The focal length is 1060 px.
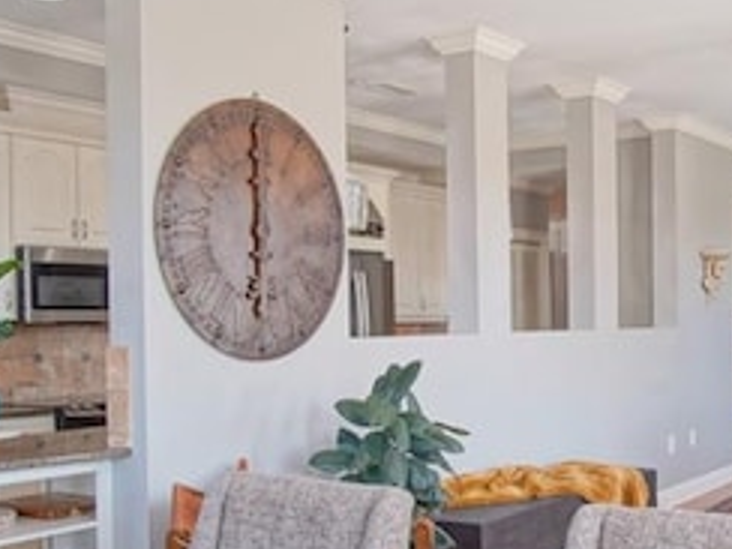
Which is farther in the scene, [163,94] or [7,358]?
[7,358]

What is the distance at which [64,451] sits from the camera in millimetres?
3329

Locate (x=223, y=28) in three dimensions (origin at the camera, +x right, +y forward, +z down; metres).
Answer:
(-0.46, 3.70, -0.82)

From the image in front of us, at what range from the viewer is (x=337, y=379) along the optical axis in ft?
13.4

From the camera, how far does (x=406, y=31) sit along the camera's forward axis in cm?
490

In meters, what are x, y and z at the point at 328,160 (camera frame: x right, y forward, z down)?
(-0.13, 4.08, -0.43)

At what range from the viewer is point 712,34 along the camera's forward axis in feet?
15.9

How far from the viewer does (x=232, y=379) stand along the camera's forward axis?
12.0ft

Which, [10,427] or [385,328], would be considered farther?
[385,328]

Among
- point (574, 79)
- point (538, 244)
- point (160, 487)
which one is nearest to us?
point (160, 487)

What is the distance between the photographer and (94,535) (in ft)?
11.8

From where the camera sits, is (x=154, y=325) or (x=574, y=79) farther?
(x=574, y=79)

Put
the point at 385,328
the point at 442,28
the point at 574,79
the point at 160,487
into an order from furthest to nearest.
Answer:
the point at 385,328 → the point at 574,79 → the point at 442,28 → the point at 160,487

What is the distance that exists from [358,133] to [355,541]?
5.42m

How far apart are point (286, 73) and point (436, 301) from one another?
175 inches

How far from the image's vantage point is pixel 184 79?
3.56 meters

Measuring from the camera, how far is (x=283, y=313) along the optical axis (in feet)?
12.6

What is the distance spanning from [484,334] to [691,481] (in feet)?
9.26

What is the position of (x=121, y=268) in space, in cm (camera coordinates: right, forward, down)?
(-74, 343, -1)

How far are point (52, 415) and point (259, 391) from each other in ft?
6.66

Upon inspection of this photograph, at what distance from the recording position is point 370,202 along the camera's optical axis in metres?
7.18

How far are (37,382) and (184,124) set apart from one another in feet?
9.48

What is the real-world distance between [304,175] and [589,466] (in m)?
2.02
